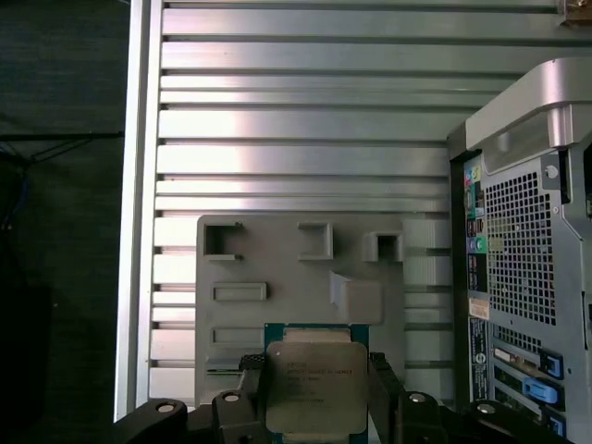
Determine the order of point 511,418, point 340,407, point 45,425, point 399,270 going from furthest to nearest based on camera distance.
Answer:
point 45,425
point 399,270
point 340,407
point 511,418

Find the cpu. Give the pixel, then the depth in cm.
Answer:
(314,383), 15.1 cm

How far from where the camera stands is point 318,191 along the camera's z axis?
400 millimetres

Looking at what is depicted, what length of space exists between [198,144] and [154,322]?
198 millimetres

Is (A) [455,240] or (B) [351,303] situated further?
(A) [455,240]

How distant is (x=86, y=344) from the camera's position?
1.19 m

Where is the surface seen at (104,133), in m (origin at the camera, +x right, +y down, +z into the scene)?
(-0.607, -0.294, 1.163)

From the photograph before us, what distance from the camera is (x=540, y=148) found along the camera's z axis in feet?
0.86

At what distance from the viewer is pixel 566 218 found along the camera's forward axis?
9.46 inches

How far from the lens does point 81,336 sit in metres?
1.19

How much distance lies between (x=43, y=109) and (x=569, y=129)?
1523 mm

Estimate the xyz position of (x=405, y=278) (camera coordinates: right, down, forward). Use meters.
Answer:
(0.119, 0.057, 0.393)

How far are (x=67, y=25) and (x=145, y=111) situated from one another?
1.25 m

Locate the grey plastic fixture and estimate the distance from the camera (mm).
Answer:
(305,268), 387 mm

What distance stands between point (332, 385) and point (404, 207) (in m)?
0.28

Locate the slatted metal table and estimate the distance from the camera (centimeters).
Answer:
[296, 129], 40.5 centimeters

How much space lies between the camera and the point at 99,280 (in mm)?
1212

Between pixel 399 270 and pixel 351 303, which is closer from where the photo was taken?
pixel 351 303

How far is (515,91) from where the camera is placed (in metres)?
0.27

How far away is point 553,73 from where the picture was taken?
0.777 feet
